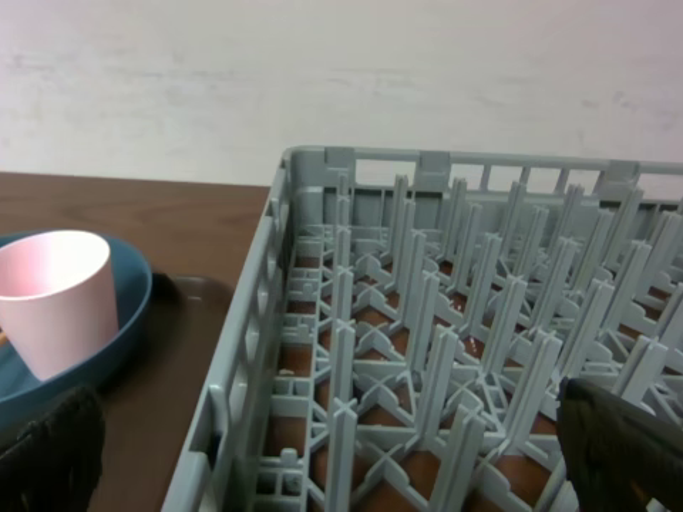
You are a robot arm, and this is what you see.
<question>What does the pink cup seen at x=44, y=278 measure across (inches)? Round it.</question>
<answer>That'd be about 3 inches.</answer>
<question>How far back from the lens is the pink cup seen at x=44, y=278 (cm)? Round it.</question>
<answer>About 31 centimeters from the camera.</answer>
